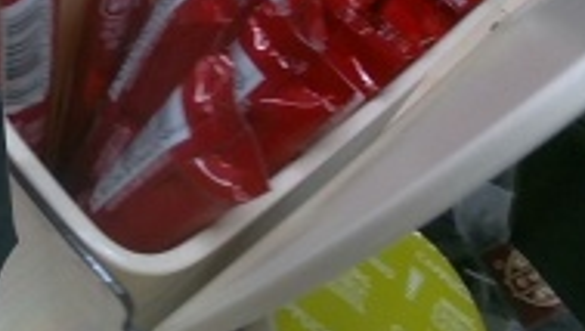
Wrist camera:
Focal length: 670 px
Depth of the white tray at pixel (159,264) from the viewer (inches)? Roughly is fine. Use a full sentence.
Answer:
The distance from the camera to the white tray at pixel (159,264) is 4 in.
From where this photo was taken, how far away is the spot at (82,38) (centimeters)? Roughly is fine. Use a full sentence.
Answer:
The spot at (82,38) has a depth from the camera of 14 cm.
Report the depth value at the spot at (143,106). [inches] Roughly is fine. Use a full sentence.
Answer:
The estimated depth of the spot at (143,106) from the camera is 6 in.
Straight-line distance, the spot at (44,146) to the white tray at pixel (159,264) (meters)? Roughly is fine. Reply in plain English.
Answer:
Straight-line distance, the spot at (44,146) to the white tray at pixel (159,264): 0.06 m.
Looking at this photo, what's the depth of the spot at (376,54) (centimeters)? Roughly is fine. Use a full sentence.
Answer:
The camera sees the spot at (376,54) at a depth of 15 cm.
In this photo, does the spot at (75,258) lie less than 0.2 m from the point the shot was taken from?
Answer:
Yes.
